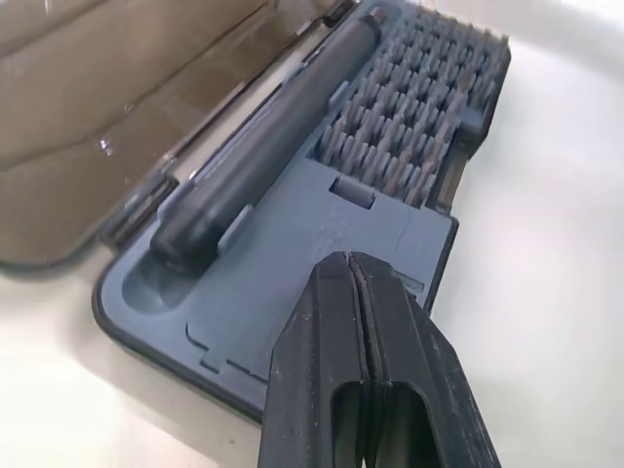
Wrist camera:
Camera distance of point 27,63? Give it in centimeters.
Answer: Approximately 14 centimeters
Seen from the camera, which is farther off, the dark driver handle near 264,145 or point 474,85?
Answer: Point 474,85
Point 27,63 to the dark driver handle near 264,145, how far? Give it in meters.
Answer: Approximately 0.10 meters
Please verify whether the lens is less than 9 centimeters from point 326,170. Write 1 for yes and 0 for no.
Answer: 0
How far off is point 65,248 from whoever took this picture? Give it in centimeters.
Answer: Approximately 11 centimeters
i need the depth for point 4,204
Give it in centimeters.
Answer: Approximately 11 centimeters
